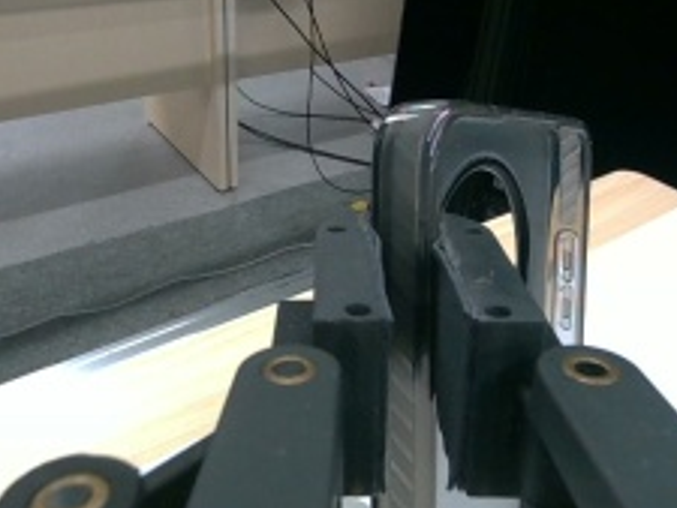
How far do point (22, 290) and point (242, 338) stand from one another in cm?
118.4

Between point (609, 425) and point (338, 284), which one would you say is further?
point (338, 284)

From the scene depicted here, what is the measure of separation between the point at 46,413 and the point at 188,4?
1.296 m

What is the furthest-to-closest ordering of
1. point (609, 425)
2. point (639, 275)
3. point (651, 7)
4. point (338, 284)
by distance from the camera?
point (651, 7) > point (639, 275) > point (338, 284) > point (609, 425)

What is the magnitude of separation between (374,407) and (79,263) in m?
1.593

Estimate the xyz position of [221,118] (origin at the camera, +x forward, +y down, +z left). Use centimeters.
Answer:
(170.8, -35.7, 30.8)

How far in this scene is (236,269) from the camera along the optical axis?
1563 mm

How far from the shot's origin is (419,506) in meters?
0.105

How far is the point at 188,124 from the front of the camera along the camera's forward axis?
1.880 metres

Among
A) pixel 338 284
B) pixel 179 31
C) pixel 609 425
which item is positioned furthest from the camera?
pixel 179 31

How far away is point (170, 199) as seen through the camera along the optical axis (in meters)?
1.800

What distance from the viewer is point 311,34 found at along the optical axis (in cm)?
165.8

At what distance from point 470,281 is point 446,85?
1542 mm

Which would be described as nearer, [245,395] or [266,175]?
[245,395]

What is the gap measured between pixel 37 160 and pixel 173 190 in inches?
17.98

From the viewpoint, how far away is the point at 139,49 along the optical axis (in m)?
1.494

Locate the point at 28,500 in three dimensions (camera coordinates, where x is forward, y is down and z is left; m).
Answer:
(0.056, 0.021, 0.026)

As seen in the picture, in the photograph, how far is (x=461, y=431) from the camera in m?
0.082

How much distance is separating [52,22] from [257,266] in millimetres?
696

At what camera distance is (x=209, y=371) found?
0.437m

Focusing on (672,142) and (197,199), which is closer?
(672,142)

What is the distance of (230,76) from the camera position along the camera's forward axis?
1.641m

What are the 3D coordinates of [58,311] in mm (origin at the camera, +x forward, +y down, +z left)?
(1415, 122, 601)
